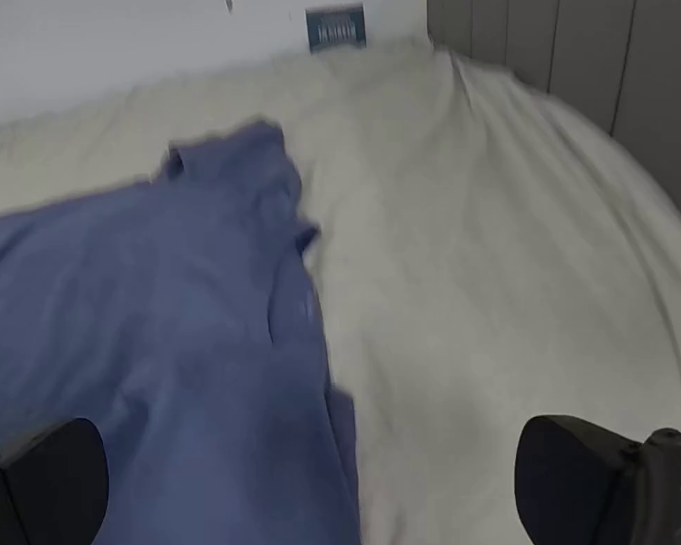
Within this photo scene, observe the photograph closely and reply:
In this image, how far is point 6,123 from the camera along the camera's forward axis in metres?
0.979

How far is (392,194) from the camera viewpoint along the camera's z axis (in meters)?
0.449

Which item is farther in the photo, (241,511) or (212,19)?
(212,19)

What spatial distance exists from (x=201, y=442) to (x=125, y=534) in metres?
0.090

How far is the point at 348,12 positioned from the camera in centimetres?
100.5

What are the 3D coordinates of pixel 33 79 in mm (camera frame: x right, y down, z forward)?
(-994, -607, 915)

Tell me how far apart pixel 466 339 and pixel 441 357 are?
0.094ft

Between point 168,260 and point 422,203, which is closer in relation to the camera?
point 168,260

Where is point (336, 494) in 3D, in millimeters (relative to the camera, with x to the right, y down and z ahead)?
(-1, 144, 233)

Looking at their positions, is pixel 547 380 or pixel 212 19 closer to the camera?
pixel 547 380

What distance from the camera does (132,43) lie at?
93.7 centimetres

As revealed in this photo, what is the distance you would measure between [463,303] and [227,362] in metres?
0.208

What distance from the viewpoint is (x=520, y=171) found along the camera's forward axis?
1.500 ft

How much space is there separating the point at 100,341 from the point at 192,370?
0.107 meters

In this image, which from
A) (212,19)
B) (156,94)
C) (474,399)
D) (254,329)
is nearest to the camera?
(474,399)

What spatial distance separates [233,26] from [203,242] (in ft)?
2.960

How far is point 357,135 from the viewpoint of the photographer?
55.4 centimetres

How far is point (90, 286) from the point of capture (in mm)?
373

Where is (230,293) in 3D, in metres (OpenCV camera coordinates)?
(-0.103, 0.021, 0.361)

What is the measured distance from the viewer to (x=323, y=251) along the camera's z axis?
397mm

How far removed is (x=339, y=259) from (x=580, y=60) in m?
0.443

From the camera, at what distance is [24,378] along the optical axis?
0.952ft

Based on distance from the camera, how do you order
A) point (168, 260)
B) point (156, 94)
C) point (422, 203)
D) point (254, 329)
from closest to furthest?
point (254, 329) → point (168, 260) → point (422, 203) → point (156, 94)
